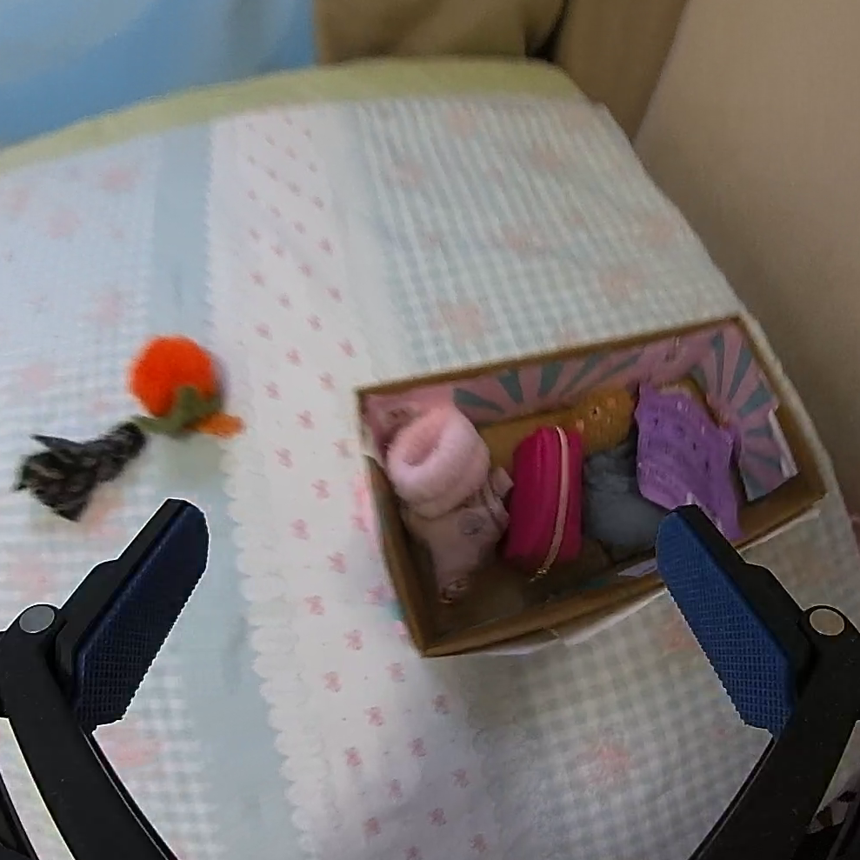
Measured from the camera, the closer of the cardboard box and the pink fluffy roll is the cardboard box.
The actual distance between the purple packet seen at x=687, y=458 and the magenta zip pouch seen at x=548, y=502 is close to 10.9 centimetres.
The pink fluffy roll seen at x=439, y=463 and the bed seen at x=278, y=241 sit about 29.9 centimetres from each other.
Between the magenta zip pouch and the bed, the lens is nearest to the magenta zip pouch.
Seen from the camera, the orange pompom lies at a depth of 37.7 centimetres.
